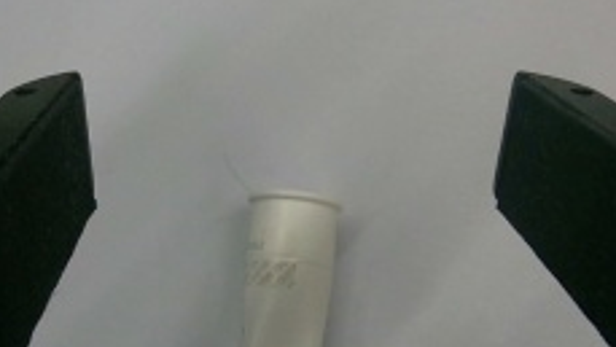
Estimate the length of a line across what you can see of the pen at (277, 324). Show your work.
Actual size ≈ 2.1 cm
Edge pixels: (243, 322), (323, 327)
Size in pixels = √((323 − 243)² + (327 − 322)²) = 80 px
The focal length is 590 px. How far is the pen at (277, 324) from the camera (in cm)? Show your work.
Distance from the camera = focal length × actual size / size in pixels = 590 × 2.1 / 80 = 15.5 cm
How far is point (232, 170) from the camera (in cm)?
18.9
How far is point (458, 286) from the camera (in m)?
0.170
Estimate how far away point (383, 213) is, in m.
0.180
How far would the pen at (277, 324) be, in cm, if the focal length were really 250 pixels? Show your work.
Distance from the camera = focal length × actual size / size in pixels = 250 × 2.1 / 80 = 6.6 cm
